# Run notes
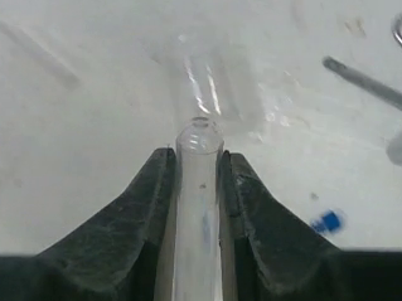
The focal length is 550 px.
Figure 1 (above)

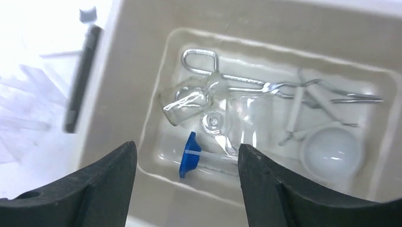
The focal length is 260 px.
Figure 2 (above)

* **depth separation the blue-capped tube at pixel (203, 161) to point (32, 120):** 5.3 cm
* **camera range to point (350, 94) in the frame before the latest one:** 39.2 cm
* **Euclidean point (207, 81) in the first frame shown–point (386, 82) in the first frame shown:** 13.6 cm
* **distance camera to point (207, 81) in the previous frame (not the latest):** 43.3 cm
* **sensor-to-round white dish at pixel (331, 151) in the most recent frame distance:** 31.2 cm
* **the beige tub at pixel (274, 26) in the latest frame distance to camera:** 23.9 cm
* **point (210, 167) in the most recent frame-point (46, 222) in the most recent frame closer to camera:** point (46, 222) in the most recent frame
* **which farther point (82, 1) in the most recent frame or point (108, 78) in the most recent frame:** point (82, 1) in the most recent frame
